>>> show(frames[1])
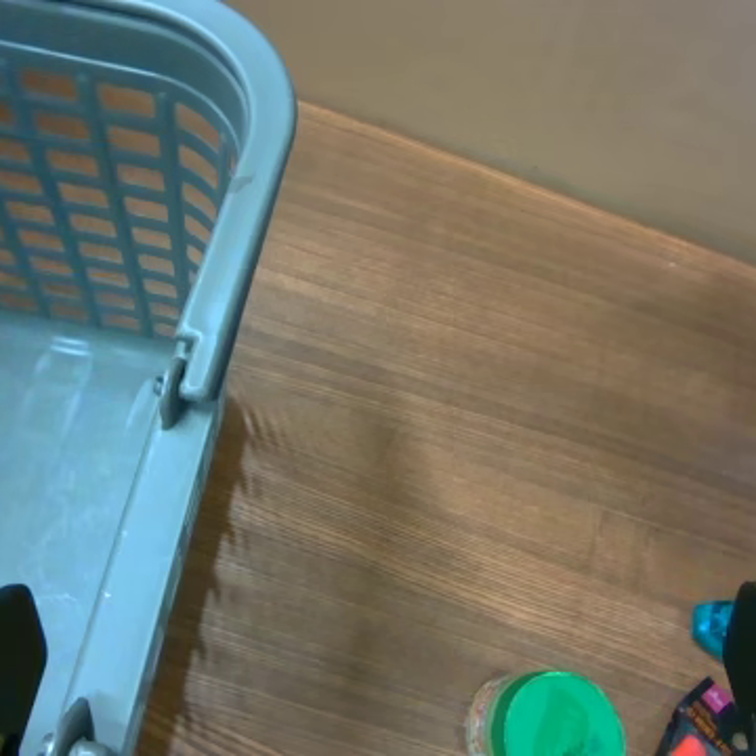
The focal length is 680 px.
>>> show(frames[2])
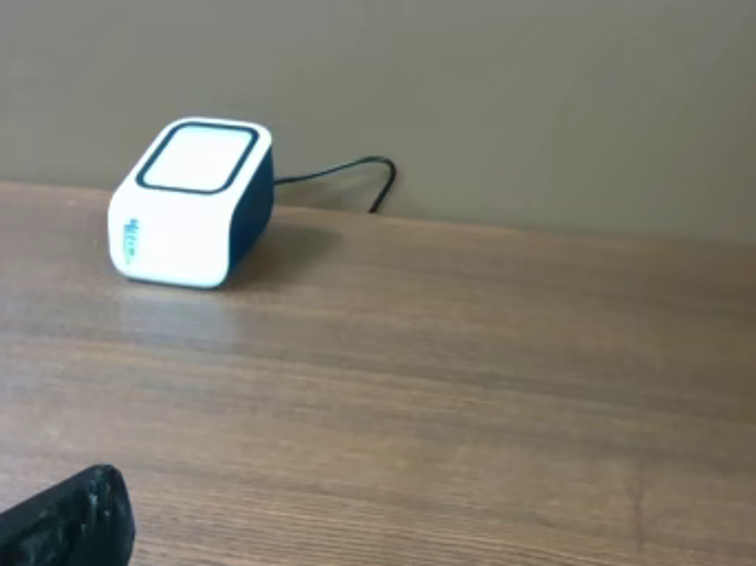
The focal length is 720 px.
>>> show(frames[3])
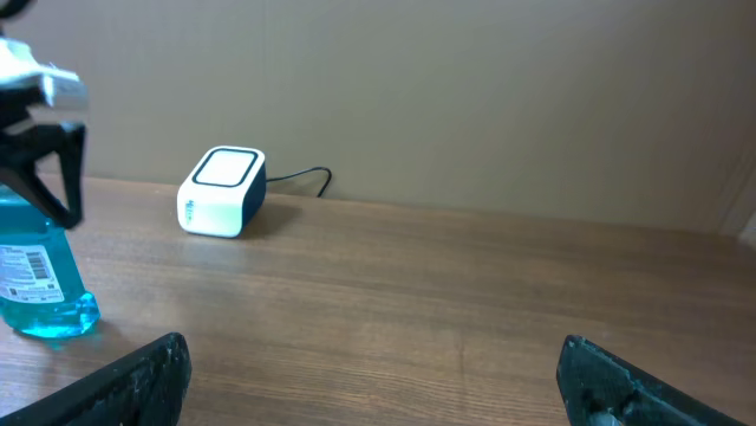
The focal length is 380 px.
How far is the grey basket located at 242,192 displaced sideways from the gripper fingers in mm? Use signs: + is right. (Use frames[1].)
-46
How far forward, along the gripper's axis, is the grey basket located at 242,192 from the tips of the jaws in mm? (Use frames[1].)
154
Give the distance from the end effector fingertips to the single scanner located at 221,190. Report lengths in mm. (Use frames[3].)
450
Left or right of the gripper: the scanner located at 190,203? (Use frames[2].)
left
